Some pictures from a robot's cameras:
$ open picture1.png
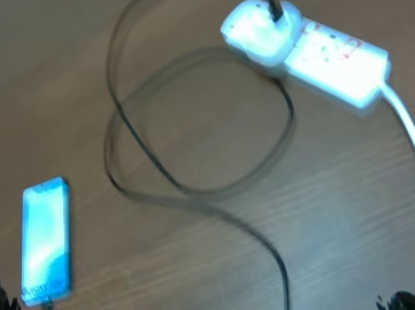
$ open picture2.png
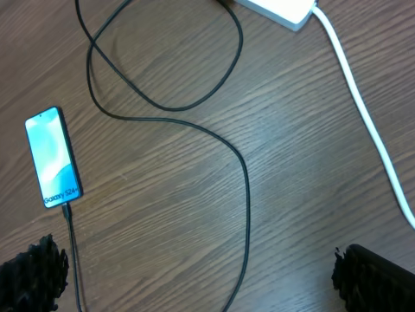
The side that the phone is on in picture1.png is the left.
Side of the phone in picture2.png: left.
